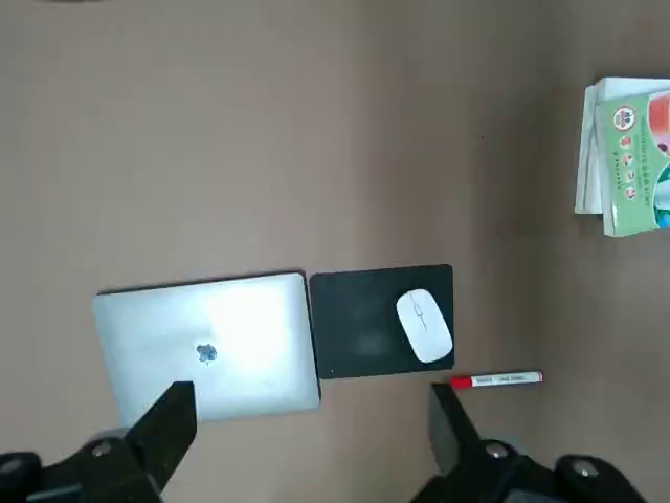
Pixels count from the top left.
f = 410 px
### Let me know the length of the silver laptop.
~30.7 cm.

